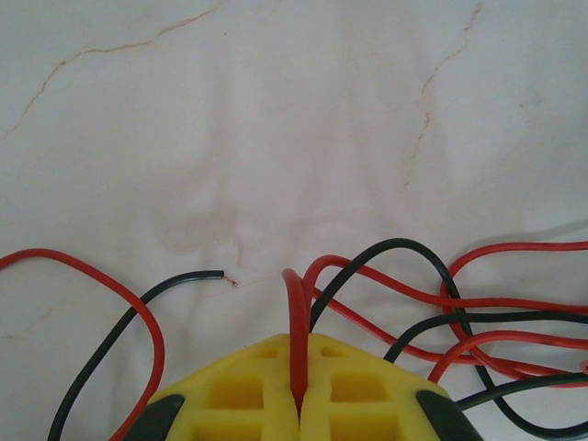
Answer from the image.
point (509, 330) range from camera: 13 centimetres
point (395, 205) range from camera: 14 centimetres
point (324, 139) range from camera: 15 centimetres
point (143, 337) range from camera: 13 centimetres
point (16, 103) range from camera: 15 centimetres
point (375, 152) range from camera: 15 centimetres
